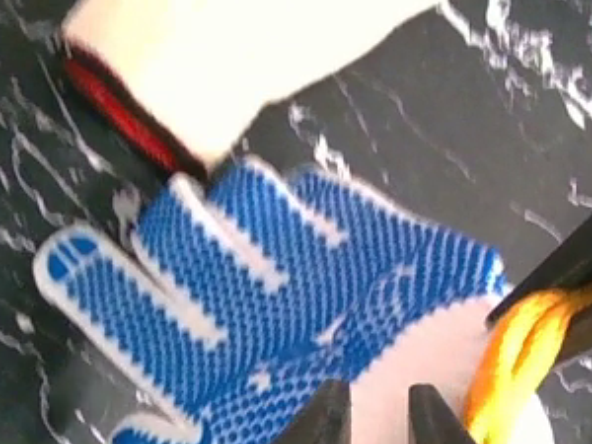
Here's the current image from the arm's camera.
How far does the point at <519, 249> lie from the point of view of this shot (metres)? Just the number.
0.375
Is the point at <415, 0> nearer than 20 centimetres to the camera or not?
Nope
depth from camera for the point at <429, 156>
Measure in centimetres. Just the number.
36.4
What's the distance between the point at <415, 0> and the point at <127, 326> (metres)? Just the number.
0.207
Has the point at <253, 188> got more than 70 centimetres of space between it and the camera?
Nope
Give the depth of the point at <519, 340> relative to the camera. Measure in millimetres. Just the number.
136
